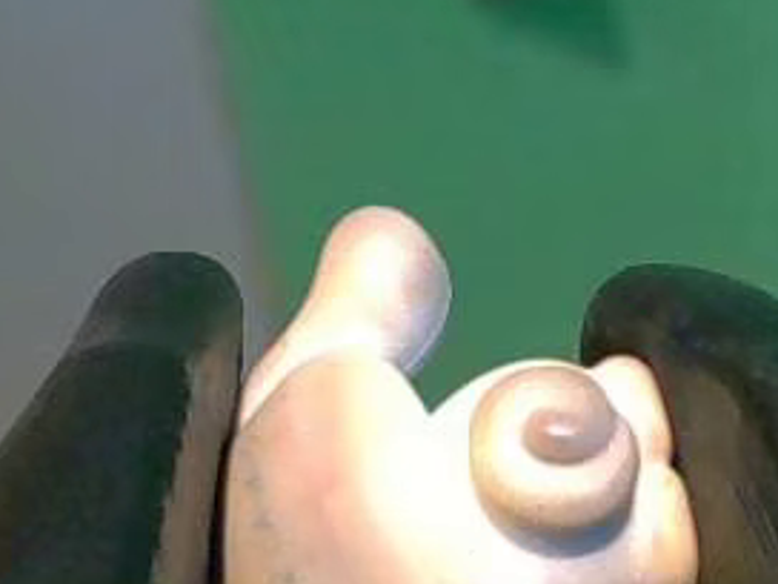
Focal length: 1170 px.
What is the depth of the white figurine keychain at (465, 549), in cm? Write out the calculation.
Physical span ~ 3.2 cm
Endpoints: (224, 547), (693, 551)
Span in the image = sqrt((693 - 224)**2 + (551 - 547)**2) = 469 px
Distance = focal length * physical span / span in the image = 1170 * 3.2 / 469 = 8.0 cm
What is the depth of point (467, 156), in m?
0.36
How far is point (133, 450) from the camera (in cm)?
6.9
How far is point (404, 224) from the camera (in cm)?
10.4
